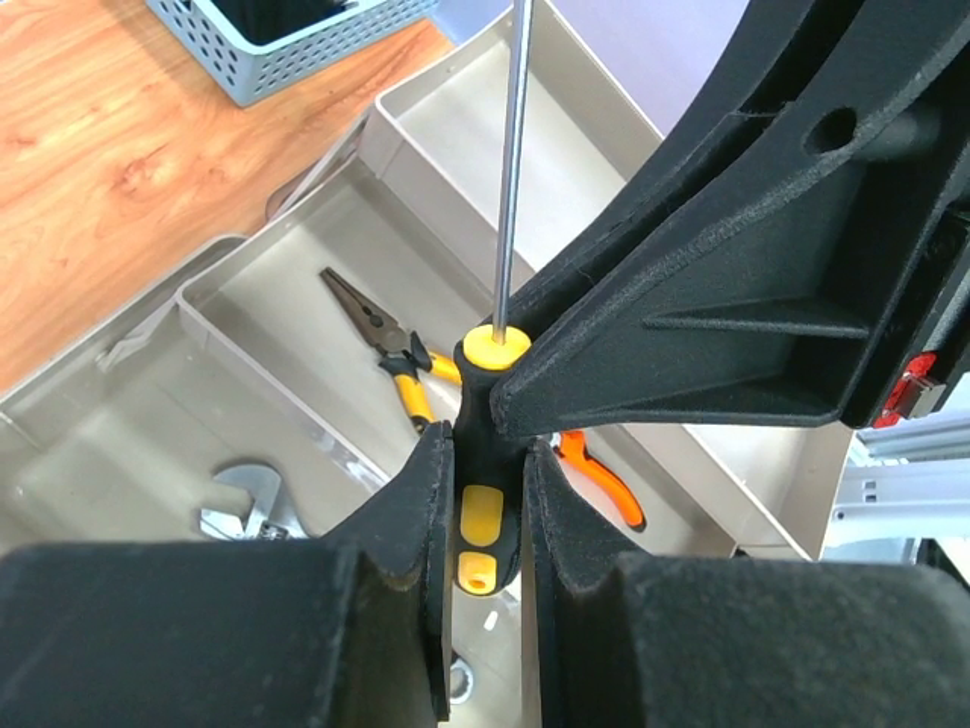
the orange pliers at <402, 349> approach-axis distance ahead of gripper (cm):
16.6
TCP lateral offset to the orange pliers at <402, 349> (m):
left 0.061
